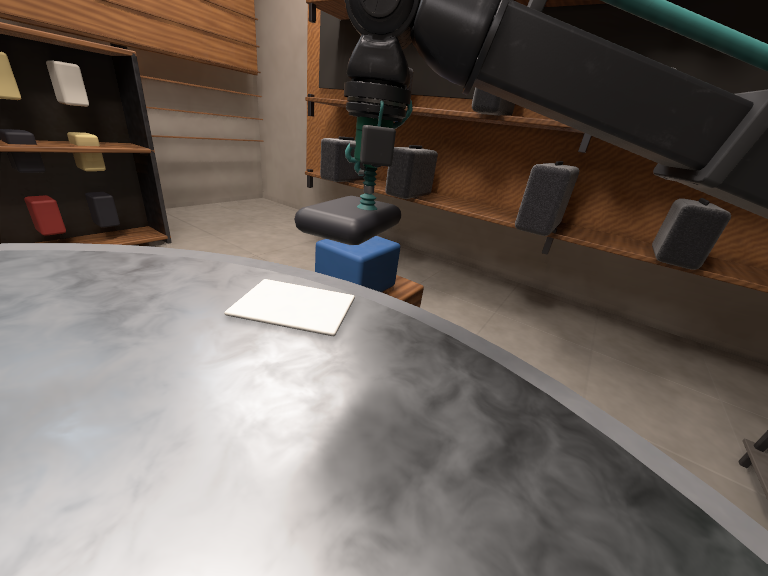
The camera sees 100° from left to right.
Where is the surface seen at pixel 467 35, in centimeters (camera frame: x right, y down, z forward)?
(7.2, -21.7, 27.6)

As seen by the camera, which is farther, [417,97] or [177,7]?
[177,7]

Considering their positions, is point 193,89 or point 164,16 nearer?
point 164,16

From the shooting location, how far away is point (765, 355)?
2.35 m

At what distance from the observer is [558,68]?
0.923 feet

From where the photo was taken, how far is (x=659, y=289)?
8.472ft

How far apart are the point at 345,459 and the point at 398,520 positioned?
0.07m

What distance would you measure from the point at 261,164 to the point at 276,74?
122.5cm

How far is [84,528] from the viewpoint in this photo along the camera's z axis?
0.24 meters

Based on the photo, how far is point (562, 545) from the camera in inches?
10.55

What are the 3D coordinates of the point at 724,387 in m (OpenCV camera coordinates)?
(2.187, 0.639, 2.061)

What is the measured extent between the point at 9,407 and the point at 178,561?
0.840ft

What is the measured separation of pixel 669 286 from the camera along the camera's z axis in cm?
254.0

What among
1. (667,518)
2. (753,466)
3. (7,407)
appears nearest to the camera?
(667,518)

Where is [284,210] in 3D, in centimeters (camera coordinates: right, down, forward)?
(-141.3, -110.0, 455.5)

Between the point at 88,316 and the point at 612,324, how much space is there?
3.19m

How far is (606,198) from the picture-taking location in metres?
2.26

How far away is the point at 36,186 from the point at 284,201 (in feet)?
8.79

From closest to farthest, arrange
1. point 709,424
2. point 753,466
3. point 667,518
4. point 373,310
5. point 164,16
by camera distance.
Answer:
point 667,518 < point 373,310 < point 753,466 < point 709,424 < point 164,16

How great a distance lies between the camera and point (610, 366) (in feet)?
6.95

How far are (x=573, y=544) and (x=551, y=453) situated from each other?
0.09 m

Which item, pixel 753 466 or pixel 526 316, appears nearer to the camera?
pixel 753 466

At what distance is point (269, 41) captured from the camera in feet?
13.23
